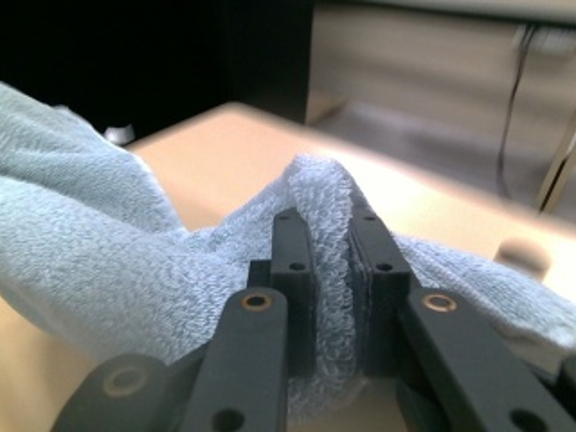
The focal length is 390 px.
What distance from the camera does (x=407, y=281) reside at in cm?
7.8

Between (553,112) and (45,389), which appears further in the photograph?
(553,112)

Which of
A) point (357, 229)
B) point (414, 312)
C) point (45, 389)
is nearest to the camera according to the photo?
point (414, 312)

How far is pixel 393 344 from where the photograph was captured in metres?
0.08

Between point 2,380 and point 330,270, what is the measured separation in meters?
0.39

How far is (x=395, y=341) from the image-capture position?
0.08 m

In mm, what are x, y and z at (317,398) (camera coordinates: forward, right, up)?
(92, 7, -43)

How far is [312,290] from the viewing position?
8.1cm

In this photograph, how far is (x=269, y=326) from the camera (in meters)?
0.07

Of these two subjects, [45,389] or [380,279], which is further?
[45,389]

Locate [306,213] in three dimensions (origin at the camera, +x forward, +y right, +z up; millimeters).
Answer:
(114, 6, 1)

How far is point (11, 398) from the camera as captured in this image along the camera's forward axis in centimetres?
33.3

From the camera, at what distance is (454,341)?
0.201 feet

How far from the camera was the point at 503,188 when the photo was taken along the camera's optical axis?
147.7 cm

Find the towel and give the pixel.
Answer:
(89, 270)

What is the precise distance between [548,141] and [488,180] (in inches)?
9.73

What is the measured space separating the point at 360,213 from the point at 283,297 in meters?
0.05

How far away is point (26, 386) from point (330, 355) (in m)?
0.37
